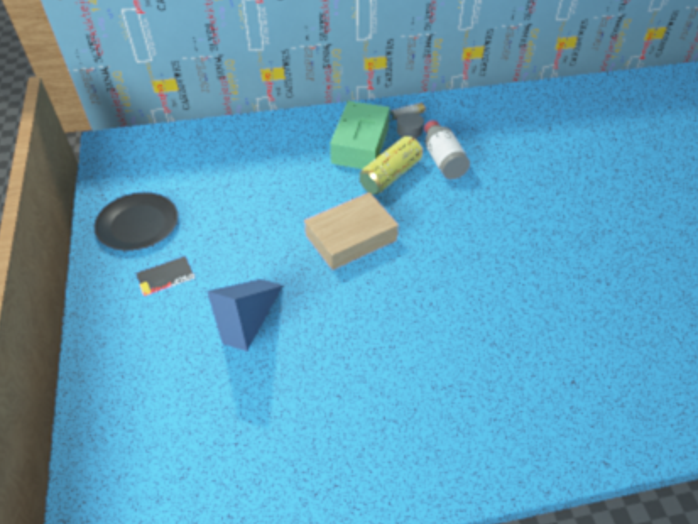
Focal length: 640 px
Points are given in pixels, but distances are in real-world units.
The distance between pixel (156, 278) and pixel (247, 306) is 226 millimetres.
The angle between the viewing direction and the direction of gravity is 40 degrees.
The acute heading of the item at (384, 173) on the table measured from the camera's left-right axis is 49 degrees.
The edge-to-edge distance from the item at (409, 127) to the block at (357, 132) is 17 millimetres.
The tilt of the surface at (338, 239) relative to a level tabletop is 1 degree.
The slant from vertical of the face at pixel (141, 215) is 90 degrees.
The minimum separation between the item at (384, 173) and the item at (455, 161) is 17 millimetres.
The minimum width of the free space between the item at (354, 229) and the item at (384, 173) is 28 millimetres.
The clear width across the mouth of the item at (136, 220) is 135 millimetres.
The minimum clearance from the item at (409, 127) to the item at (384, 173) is 47 millimetres.
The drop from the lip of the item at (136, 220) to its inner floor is 9 millimetres.
